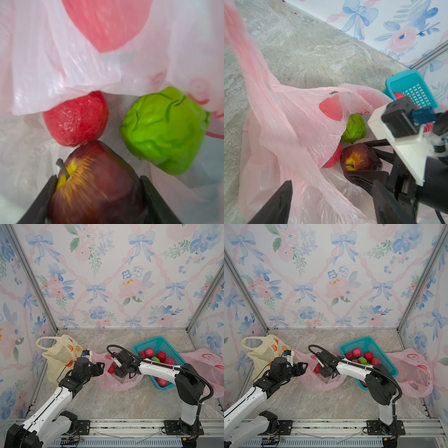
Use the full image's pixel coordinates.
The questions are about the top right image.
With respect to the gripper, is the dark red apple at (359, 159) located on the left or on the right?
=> Right
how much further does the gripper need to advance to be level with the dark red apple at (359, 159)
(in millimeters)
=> About 98 millimetres
